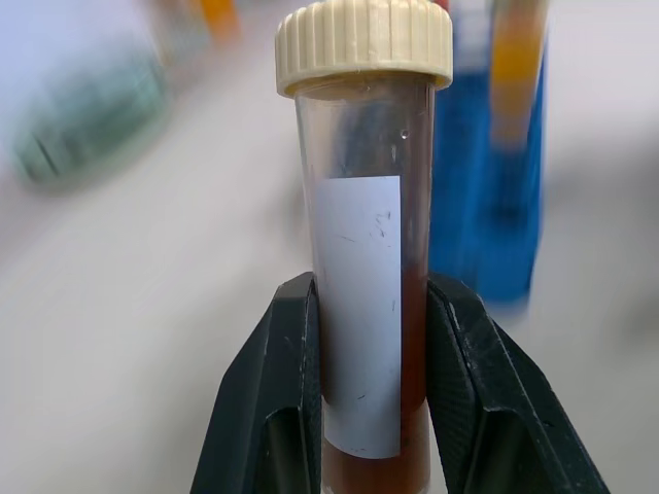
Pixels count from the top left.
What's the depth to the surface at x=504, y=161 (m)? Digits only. 0.227
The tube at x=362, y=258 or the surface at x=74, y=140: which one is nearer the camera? tube at x=362, y=258
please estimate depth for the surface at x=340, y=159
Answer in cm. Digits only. 7.2
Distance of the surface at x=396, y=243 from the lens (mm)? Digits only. 73
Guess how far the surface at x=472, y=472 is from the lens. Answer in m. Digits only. 0.063
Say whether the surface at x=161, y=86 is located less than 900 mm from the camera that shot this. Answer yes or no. Yes
